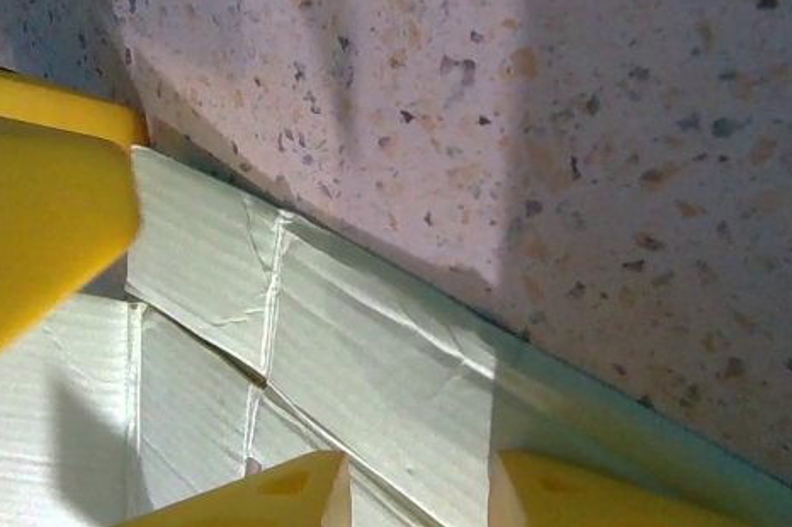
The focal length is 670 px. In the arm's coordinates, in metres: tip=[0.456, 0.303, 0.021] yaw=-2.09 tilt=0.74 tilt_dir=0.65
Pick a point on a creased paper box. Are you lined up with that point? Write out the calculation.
Creased paper box: pixel (361, 334)
Spot straight below the gripper: (460, 457)
Gap right in the picture ~ -0.020 m
Gap up in the picture ~ 0.015 m
Picture right, in the arm's axes = (cos(yaw), sin(yaw)) = (cos(-2.09), sin(-2.09)) = (-0.496, -0.868)
Picture up, in the arm's axes = (-sin(yaw), cos(yaw)) = (0.868, -0.496)
Move = gap right * picture right + gap up * picture up = -0.020 * (-0.496, -0.868) + 0.015 * (0.868, -0.496) = (0.023, 0.010) m
Target = tip + move = (0.456, 0.303) + (0.023, 0.010) = (0.479, 0.313) m
Distance to move = sqrt(0.023**2 + 0.010**2) = 0.025 m
Lined up (within 0.02 m)? 0.025 >= 0.02, so no
